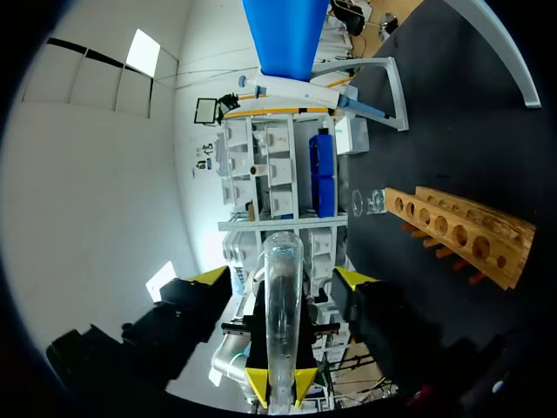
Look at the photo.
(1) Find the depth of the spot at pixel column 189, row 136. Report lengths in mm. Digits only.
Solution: 2275
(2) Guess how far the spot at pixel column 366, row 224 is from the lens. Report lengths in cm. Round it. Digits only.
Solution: 54
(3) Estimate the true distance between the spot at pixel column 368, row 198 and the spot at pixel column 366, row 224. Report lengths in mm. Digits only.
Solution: 188
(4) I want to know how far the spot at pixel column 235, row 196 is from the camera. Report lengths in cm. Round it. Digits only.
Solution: 198
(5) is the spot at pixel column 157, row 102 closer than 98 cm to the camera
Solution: no
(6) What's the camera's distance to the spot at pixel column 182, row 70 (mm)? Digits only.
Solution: 2025
